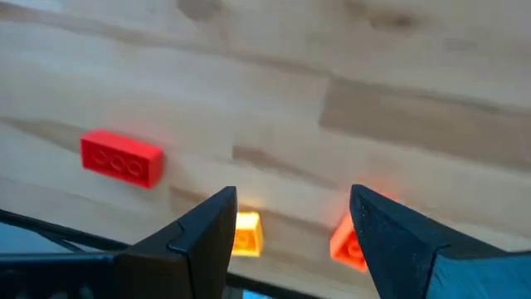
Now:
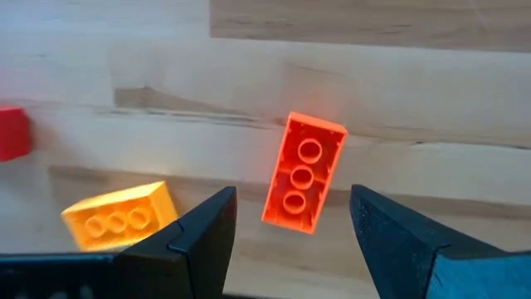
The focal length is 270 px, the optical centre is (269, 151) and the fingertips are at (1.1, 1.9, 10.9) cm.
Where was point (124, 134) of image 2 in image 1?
[234, 178]
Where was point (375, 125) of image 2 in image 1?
[423, 205]
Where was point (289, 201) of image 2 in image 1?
[353, 248]
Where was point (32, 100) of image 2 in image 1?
[170, 145]
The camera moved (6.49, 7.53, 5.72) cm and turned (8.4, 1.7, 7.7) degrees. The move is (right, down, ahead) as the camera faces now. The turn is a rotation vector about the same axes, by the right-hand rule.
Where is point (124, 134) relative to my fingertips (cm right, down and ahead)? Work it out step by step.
Same point in image 1: (234, 178)
Lens distortion: small
With the camera's turn undone = (234, 178) rotated by (-8.4, -1.7, -7.7) degrees = (232, 224)
Parallax in x = 232 - 124 = 108 px
Pixels from centre = 232 - 269 = -37 px
Depth = (focal length × move right - pixels from centre × move ahead) / parallax = (270 × 6.49 - (-37) × 5.72) / 108 = (1752.3 - (-211.64)) / 108 = 1963.94 / 108 = 18.2 cm
Right of the camera = (x - centre x) × depth / focal length = (124 - 269) × 18.2 / 270 = -9.8 cm
Down from the camera = (y - centre y) × depth / focal length = (134 - 151) × 18.2 / 270 = -1.1 cm
Offset = (right, down, depth) - fingertips = (-9.8, -1.1, 18.2) - (1.1, 1.9, 10.9) = (-10.9, -3.0, 7.3) cm
Would closing now pinch that exact spot? no
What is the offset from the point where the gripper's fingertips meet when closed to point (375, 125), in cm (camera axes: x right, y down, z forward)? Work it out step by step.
Same point in image 1: (423, 205)
Lens distortion: small
With the camera's turn undone = (423, 205) rotated by (-8.4, -1.7, -7.7) degrees = (426, 225)
Parallax in y = 225 - 125 = 100 px
Pixels from centre = 225 - 151 = 74 px
Depth = (focal length × move down - pixels from centre × move ahead) / parallax = (270 × 7.53 - 74 × 5.72) / 100 = (2033.1 - 423.28) / 100 = 1609.82 / 100 = 16.1 cm
Right of the camera = (x - centre x) × depth / focal length = (375 - 269) × 16.1 / 270 = 6.3 cm
Down from the camera = (y - centre y) × depth / focal length = (125 - 151) × 16.1 / 270 = -1.6 cm
Offset = (right, down, depth) - fingertips = (6.3, -1.6, 16.1) - (1.1, 1.9, 10.9) = (5.2, -3.5, 5.2) cm
Would closing now pinch that exact spot? no
